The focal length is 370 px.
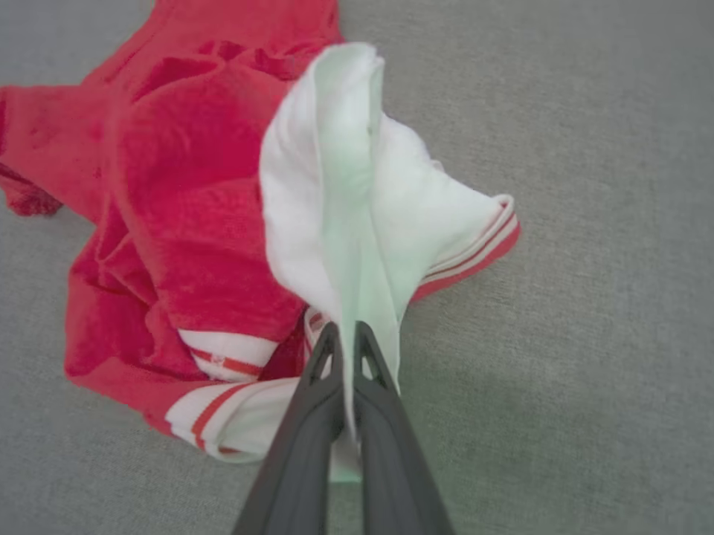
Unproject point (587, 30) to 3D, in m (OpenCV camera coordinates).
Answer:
(0.147, -0.151, 0.231)

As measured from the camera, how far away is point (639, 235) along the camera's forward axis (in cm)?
18.0

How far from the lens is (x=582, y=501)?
14.8cm

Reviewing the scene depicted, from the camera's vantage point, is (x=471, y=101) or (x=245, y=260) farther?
(x=471, y=101)

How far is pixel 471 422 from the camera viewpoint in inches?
6.14

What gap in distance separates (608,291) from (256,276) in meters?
0.158

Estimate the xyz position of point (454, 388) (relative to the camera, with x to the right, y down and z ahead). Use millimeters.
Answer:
(42, 53, 159)

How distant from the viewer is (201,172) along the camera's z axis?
0.438 feet

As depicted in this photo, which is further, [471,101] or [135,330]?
[471,101]

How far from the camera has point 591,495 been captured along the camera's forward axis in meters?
0.148

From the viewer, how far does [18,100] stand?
0.570ft

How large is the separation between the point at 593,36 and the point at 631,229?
0.136m

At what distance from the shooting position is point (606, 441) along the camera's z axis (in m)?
0.153

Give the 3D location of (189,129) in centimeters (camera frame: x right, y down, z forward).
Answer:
(-6.1, -5.0, 13.0)

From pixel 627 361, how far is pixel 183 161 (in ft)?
0.659

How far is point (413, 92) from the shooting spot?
21.0 centimetres

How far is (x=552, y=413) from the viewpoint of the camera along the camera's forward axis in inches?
6.14

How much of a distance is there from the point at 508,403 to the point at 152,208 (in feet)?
0.526

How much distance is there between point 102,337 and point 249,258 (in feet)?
0.230

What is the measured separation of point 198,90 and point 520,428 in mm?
185

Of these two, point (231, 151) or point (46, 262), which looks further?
point (46, 262)
